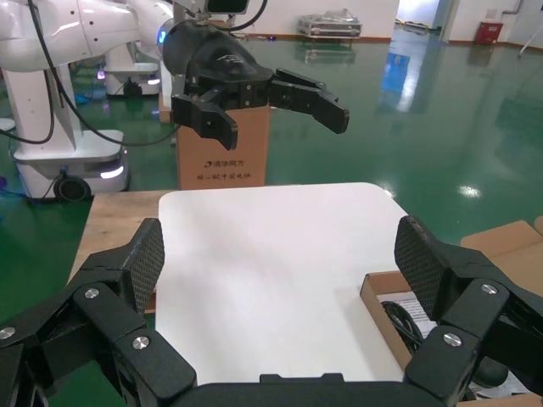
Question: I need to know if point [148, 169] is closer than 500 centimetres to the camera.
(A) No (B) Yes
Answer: (B) Yes

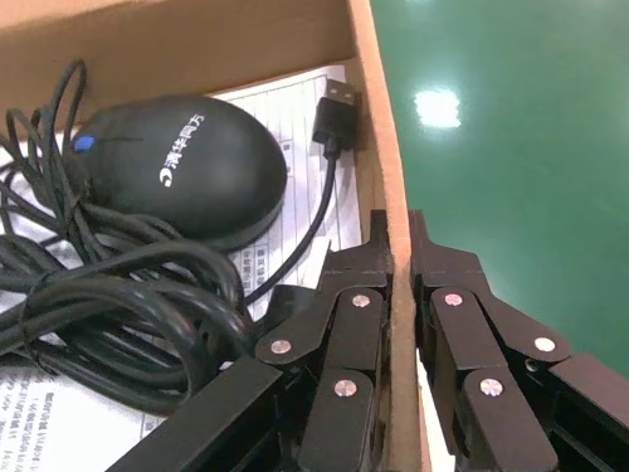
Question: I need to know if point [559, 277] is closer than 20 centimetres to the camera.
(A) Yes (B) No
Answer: (B) No

